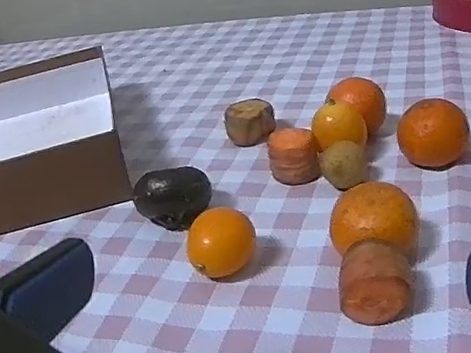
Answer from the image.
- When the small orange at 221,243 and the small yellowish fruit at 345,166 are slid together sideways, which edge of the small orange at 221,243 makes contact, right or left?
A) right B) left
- A)
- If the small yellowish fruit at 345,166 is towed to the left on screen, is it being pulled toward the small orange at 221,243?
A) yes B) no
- A)
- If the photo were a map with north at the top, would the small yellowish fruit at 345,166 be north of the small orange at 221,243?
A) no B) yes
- B)
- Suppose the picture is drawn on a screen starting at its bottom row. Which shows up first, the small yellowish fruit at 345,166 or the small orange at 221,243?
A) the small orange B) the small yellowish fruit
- A)
